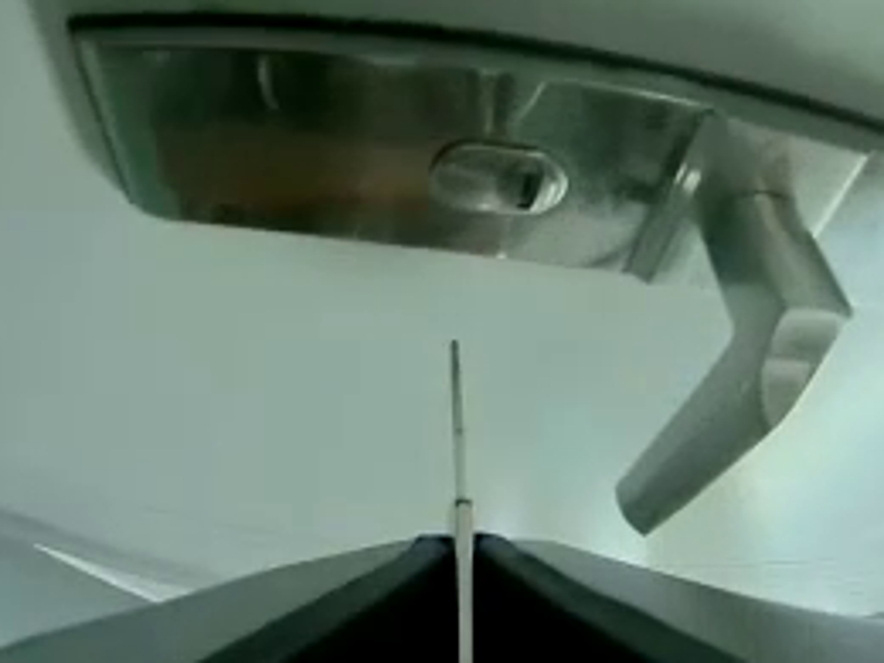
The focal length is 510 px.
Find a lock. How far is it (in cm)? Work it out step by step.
Position in the image: (494, 181)
Edges: (430, 178), (566, 178)
Apparent span = 566 - 430 = 136 px
True span: about 3.8 cm
Depth = focal length * true span / apparent span = 510 * 3.8 / 136 = 14.2 cm
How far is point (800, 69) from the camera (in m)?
0.116
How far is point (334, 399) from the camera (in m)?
0.268
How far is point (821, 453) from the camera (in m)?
0.286
